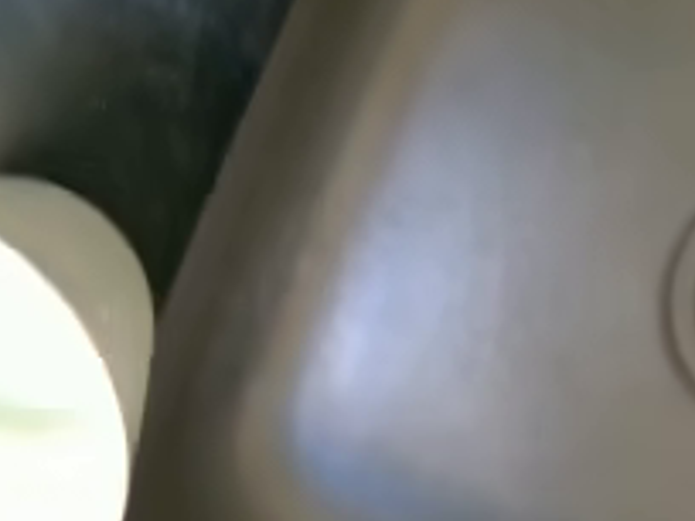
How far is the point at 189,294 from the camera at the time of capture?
0.759 feet

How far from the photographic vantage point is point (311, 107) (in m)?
0.23

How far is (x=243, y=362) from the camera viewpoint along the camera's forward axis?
0.24 m

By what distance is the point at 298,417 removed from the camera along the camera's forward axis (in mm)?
242

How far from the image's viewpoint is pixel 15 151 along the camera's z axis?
0.23 m

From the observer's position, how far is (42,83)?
0.22 m

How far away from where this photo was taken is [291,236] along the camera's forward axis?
0.769 feet

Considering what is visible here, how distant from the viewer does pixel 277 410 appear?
0.24 meters

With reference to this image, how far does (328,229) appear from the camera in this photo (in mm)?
235
